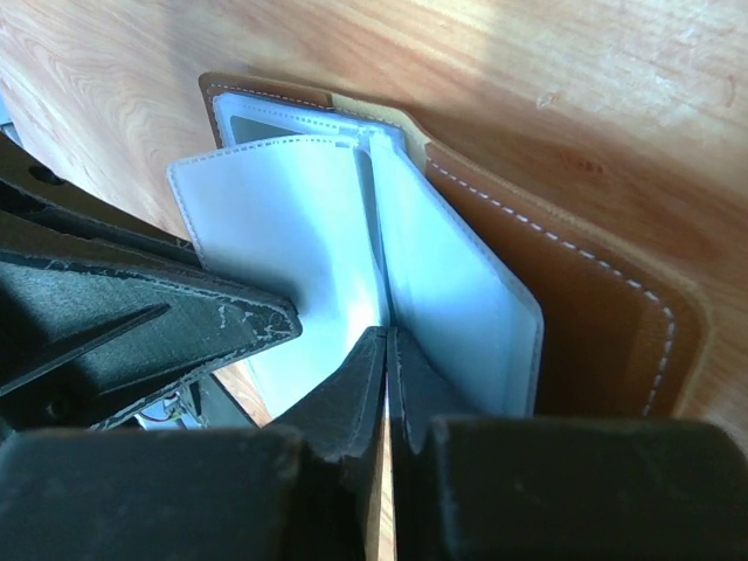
[request] What distance separates the card holder @ [625, 312] from the camera (cm)?
[reply] It's 9.0 cm away.
[request] For alignment with the card holder @ [625, 312], would you move the gripper left or right?
[reply] From what I can see, right.
